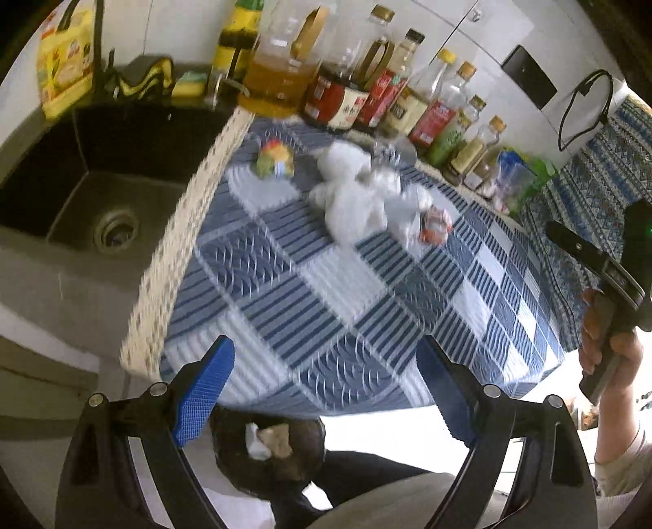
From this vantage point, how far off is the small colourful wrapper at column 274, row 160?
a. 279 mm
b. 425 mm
a. 279 mm
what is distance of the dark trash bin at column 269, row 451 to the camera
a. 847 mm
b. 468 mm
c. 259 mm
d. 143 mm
b. 468 mm
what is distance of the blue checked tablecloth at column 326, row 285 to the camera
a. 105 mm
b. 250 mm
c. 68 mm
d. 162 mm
b. 250 mm
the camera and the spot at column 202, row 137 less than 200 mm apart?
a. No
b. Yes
a. No
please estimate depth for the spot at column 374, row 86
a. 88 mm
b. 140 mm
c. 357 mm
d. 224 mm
c. 357 mm
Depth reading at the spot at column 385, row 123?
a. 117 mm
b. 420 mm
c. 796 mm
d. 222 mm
b. 420 mm
